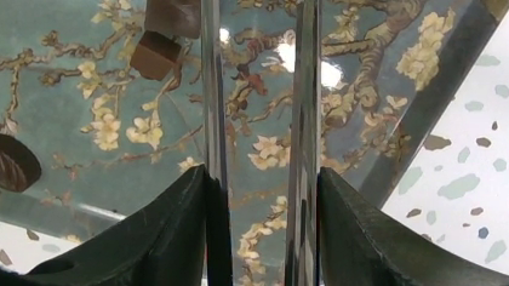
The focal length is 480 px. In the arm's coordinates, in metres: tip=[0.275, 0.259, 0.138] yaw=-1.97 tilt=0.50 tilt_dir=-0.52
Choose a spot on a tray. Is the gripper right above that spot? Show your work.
Tray: pixel (51, 29)
Where the gripper would land: (250, 72)
Offset right in the picture ≈ -0.102 m
Offset up in the picture ≈ 0.025 m
Picture right, in the arm's axes = (cos(yaw), sin(yaw)) = (cos(-1.97), sin(-1.97)) = (-0.389, -0.921)
Picture up, in the arm's axes = (-sin(yaw), cos(yaw)) = (0.921, -0.389)
Move = offset right * picture right + offset up * picture up = -0.102 * (-0.389, -0.921) + 0.025 * (0.921, -0.389) = (0.063, 0.084) m
New position = tip + move = (0.275, 0.259) + (0.063, 0.084) = (0.338, 0.343) m
Length of the move = sqrt(0.063^2 + 0.084^2) = 0.105 m
Lined up (within 0.02 m)? 0.105 >= 0.02, so no
